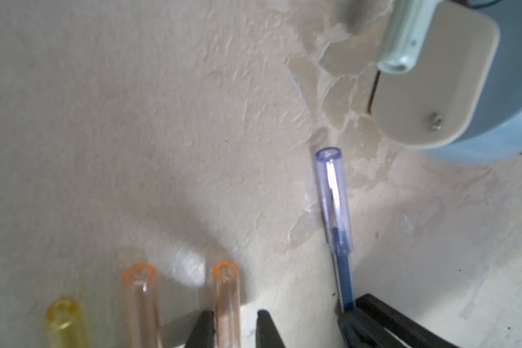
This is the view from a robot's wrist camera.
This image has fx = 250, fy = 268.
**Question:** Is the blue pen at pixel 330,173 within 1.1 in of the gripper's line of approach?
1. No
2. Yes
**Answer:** 1. No

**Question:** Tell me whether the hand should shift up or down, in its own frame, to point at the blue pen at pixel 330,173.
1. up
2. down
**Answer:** 1. up

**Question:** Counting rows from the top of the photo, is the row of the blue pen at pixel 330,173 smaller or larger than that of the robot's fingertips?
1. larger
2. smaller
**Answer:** 2. smaller

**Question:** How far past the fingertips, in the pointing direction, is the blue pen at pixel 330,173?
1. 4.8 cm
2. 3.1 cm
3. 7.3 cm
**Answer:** 2. 3.1 cm

